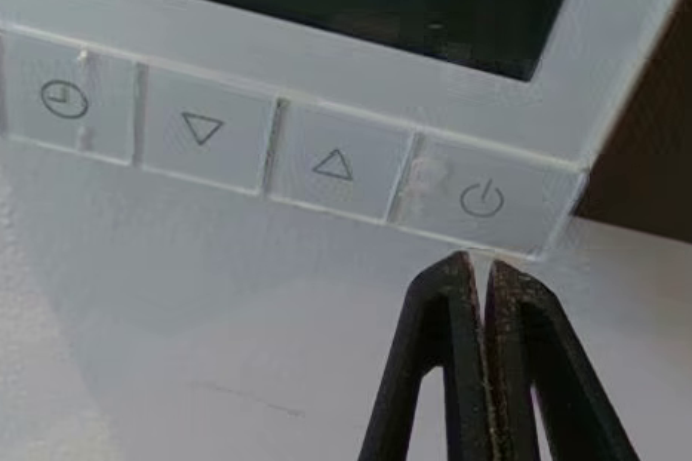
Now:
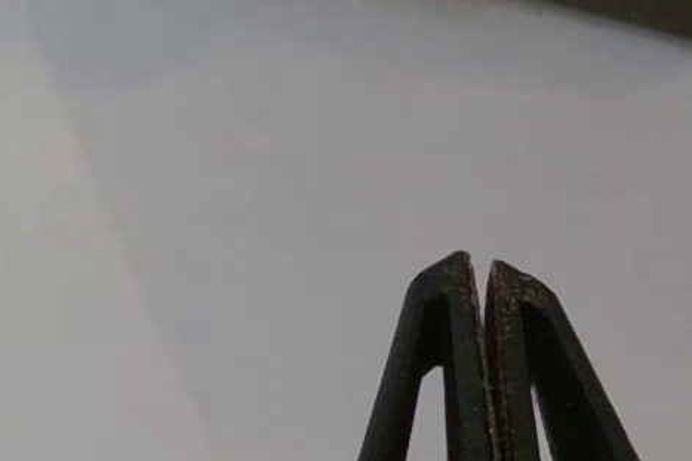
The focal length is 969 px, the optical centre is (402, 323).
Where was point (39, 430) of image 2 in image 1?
out of view
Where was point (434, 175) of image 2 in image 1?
hidden
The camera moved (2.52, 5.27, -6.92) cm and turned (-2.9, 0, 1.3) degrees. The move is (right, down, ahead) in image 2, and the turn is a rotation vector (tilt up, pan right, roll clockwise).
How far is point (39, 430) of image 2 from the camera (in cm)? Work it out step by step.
In image 1: out of view, so can't triangulate
Depth ≈ 34.5 cm
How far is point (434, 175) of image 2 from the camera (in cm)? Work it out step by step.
In image 1: hidden, so can't triangulate
Depth ≈ 25.2 cm
